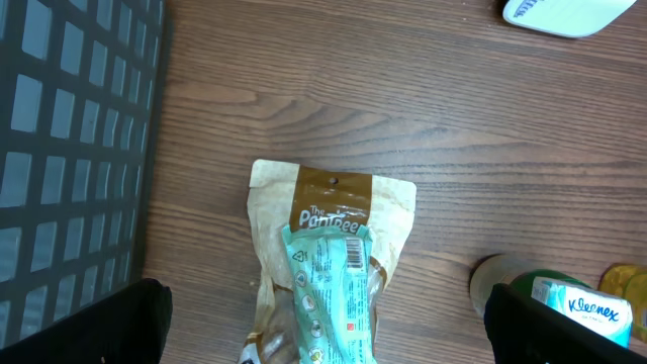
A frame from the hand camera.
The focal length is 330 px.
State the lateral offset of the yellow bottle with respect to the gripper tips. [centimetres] Right by 26.8 cm
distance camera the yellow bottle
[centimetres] 29.2 cm
